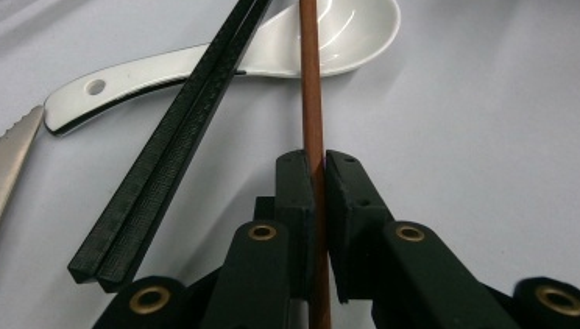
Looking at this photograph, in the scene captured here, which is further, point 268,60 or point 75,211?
point 268,60

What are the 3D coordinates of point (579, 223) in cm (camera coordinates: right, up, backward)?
(10.9, -2.2, -12.9)

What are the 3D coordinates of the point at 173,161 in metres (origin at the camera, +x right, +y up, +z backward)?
(-0.031, 0.001, -0.091)

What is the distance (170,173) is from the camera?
3.50 inches

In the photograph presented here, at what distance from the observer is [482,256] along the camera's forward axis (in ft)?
0.384

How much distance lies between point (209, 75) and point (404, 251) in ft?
0.268

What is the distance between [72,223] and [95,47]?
72 millimetres

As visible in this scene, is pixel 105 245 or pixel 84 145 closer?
pixel 105 245

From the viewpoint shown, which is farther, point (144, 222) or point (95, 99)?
point (95, 99)

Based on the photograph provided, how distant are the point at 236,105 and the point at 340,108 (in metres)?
0.042

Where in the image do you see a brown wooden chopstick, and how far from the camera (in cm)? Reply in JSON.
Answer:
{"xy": [309, 64], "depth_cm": 11.1}

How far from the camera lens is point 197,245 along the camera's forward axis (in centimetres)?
10.4

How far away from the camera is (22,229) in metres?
0.097

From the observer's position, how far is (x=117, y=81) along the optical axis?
0.362 ft

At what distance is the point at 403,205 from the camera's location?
0.121m

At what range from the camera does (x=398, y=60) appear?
15.4 cm

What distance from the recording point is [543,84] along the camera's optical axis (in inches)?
6.35

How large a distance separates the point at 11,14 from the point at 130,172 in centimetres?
10.5
